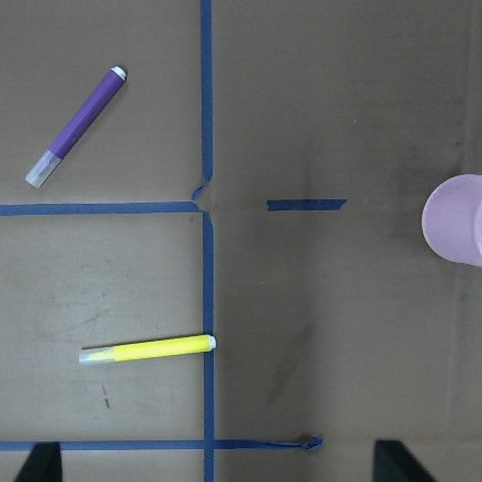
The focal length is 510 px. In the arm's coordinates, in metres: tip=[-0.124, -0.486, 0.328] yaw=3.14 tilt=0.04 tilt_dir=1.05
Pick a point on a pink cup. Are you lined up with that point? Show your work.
Pink cup: at (475, 214)
Going straight down, the gripper lands at: (199, 277)
Offset right in the picture ≈ 0.206 m
Offset up in the picture ≈ 0.062 m
Picture right, in the arm's axes = (cos(yaw), sin(yaw)) = (cos(3.14), sin(3.14)) = (-1.000, 0.002)
Picture up, in the arm's axes = (-sin(yaw), cos(yaw)) = (-0.002, -1.000)
Move = offset right · picture right + offset up · picture up = 0.206 · (-1.000, 0.002) + 0.062 · (-0.002, -1.000) = (-0.206, -0.062) m
Goal = tip + move = (-0.124, -0.486) + (-0.206, -0.062) = (-0.330, -0.548) m
Distance to move = √((-0.206)² + (-0.062)²) = 0.215 m
Lined up (within 0.02 m)? 0.215 ≥ 0.02, so no
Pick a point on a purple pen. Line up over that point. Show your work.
Purple pen: at (115, 77)
Going straight down, the gripper lands at: (199, 277)
Offset right in the picture ≈ -0.074 m
Offset up in the picture ≈ 0.185 m
Picture right, in the arm's axes = (cos(yaw), sin(yaw)) = (cos(3.14), sin(3.14)) = (-1.000, 0.002)
Picture up, in the arm's axes = (-sin(yaw), cos(yaw)) = (-0.002, -1.000)
Move = offset right · picture right + offset up · picture up = -0.074 · (-1.000, 0.002) + 0.185 · (-0.002, -1.000) = (0.074, -0.185) m
Goal = tip + move = (-0.124, -0.486) + (0.074, -0.185) = (-0.050, -0.671) m
Distance to move = √(0.074² + (-0.185)²) = 0.199 m
Already lined up (within 0.02 m)? 0.199 ≥ 0.02, so no
